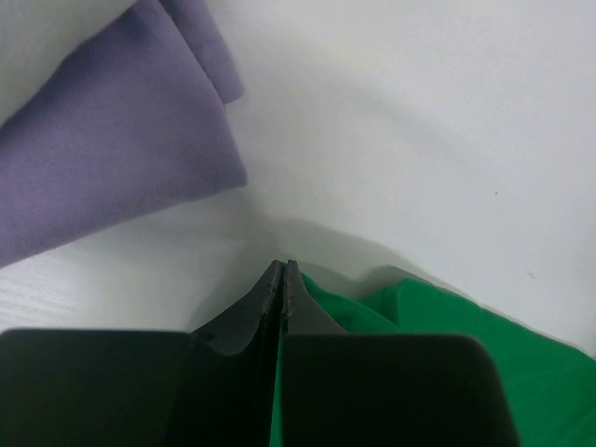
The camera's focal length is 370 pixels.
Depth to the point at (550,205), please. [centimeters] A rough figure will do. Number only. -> 24
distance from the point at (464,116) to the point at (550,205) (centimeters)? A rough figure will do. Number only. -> 10
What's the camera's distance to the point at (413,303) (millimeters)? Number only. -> 203
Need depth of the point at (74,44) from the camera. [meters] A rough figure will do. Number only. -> 0.09
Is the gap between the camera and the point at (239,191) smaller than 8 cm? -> No
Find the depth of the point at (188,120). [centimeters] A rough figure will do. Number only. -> 12
